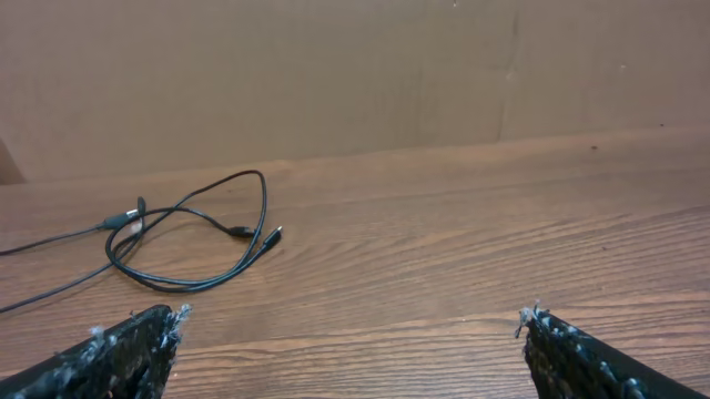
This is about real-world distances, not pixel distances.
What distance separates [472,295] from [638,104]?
1.815 feet

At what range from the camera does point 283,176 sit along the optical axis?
1.835 feet

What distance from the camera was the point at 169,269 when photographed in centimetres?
38.2

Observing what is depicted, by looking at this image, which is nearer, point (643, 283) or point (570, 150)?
point (643, 283)

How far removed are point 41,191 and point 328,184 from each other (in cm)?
46.6

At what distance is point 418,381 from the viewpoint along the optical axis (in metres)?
0.258

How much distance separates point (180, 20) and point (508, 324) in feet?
1.816

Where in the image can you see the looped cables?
[201, 237]

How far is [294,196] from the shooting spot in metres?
0.501

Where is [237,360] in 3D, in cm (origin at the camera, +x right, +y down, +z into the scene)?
(-9.3, 12.6, 28.2)

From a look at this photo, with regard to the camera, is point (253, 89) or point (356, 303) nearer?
point (356, 303)

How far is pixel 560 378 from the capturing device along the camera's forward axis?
8.1cm

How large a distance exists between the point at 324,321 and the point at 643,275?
0.978ft

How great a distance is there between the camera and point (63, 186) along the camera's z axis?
578mm

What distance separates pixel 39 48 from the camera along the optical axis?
50.6 cm

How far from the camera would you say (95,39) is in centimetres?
50.5

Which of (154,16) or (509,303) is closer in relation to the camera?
(509,303)

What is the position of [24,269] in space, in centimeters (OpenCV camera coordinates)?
(-36.9, 7.8, 39.8)
